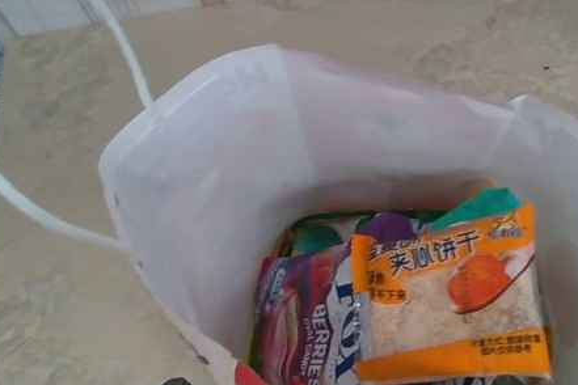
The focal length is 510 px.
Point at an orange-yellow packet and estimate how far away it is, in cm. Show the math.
Pixel: (454, 311)
Opposite edges: (368, 309), (536, 290)
Size in pixels = √((536 - 368)² + (309 - 290)²) = 169 px
Real size ≈ 8.2 cm
Depth = focal length · real size / size in pixels = 510 · 8.2 / 169 = 24.7 cm
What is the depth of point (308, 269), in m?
0.329
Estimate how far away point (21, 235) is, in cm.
48.4
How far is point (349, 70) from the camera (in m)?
0.247
